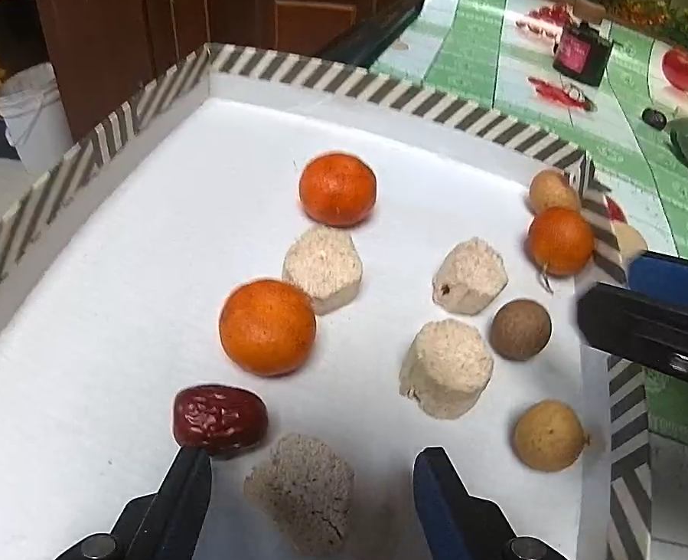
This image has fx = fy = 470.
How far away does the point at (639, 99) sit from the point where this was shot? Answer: About 44.5cm
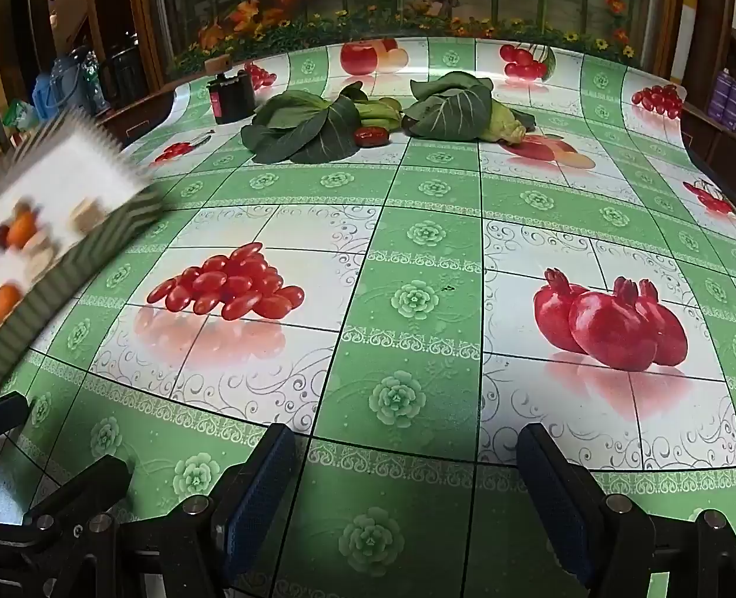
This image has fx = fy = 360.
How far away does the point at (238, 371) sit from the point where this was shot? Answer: About 14.2cm
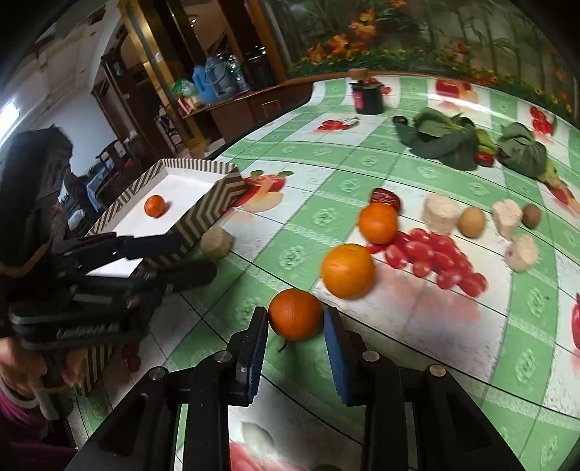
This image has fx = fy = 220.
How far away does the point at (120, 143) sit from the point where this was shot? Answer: About 238.4cm
